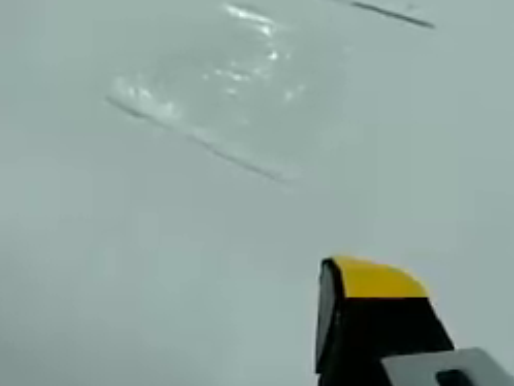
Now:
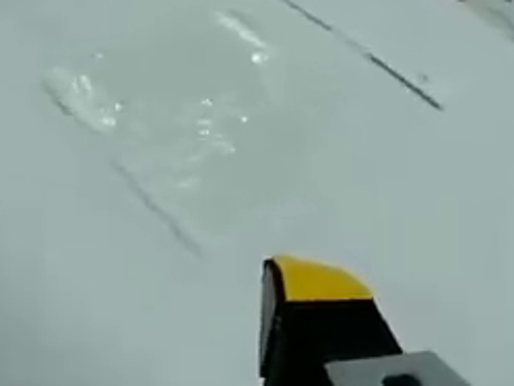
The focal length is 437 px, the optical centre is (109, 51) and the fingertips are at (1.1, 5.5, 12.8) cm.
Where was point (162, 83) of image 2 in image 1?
[200, 72]
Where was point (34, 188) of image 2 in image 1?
[138, 179]
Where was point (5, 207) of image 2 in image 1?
[121, 200]
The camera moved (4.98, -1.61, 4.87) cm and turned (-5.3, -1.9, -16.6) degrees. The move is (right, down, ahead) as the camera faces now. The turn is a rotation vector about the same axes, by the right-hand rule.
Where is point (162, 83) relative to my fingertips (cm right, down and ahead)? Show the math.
Same point in image 1: (200, 72)
Lens distortion: small
With the camera's turn undone = (200, 72) rotated by (5.3, 1.9, 16.6) degrees = (211, 59)
Shift in x = 211 - 162 = 49 px
Pixels from centre = 211 - 109 = 102 px
Depth = (focal length * move right - pixels from centre * move ahead) / shift = (437 * 4.98 - 102 * 4.87) / 49 = (2176.26 - 496.74) / 49 = 1679.52 / 49 = 34.3 cm
Right of the camera = (x - centre x) * depth / focal length = (162 - 109) * 34.3 / 437 = 4.2 cm
Down from the camera = (y - centre y) * depth / focal length = (83 - 51) * 34.3 / 437 = 2.5 cm
From the fingertips = (right, down, depth) - fingertips = (4.2, 2.5, 34.3) - (1.1, 5.5, 12.8) = (3.1, -3.0, 21.5) cm
Is that point where the fingertips would close? no
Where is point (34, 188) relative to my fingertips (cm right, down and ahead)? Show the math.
Same point in image 1: (138, 179)
Lens distortion: small
With the camera's turn undone = (138, 179) rotated by (5.3, 1.9, 16.6) degrees = (120, 142)
Shift in x = 120 - 34 = 86 px
Pixels from centre = 120 - 109 = 11 px
Depth = (focal length * move right - pixels from centre * move ahead) / shift = (437 * 4.98 - 11 * 4.87) / 86 = (2176.26 - 53.57) / 86 = 2122.69 / 86 = 24.7 cm
Right of the camera: about -4.5 cm
Down from the camera: about 8.2 cm
From the fingertips = (right, down, depth) - fingertips = (-4.5, 8.2, 24.7) - (1.1, 5.5, 12.8) = (-5.6, 2.7, 11.9) cm
Is that point where the fingertips would close? no
